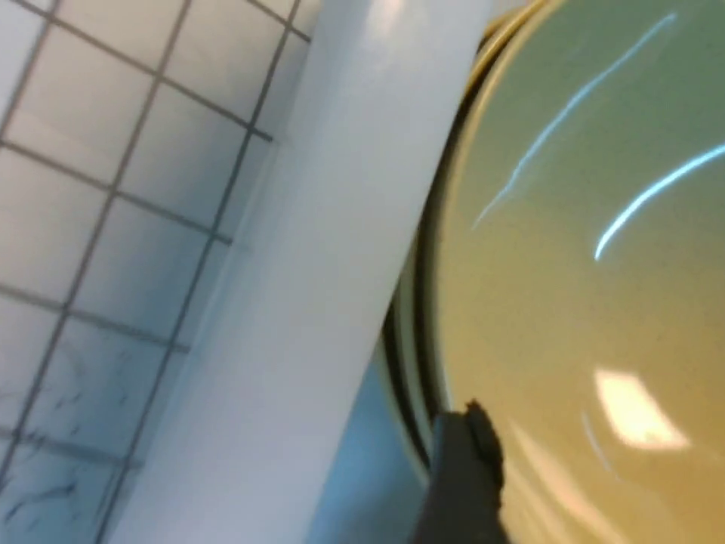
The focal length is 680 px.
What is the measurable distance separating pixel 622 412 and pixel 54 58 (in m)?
0.25

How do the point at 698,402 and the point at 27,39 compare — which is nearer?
the point at 27,39

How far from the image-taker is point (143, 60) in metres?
0.23

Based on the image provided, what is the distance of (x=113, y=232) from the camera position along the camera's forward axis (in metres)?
0.23

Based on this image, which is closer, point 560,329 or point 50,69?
point 50,69

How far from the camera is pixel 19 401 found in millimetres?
218

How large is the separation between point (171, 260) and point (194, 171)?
0.03 m

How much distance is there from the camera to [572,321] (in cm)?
29.6

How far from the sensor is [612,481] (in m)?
0.27

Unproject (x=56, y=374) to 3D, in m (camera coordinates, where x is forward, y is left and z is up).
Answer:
(0.224, 0.100, -0.033)

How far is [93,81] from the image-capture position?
22.3cm

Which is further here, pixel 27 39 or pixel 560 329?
pixel 560 329

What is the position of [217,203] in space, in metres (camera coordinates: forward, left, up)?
(0.250, 0.053, 0.025)

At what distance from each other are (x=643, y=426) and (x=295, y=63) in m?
0.20

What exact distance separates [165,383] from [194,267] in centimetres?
4.3

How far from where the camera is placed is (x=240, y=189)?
25.6 centimetres

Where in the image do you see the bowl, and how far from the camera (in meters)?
(629, 248), 0.299 meters

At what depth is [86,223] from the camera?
0.22 meters
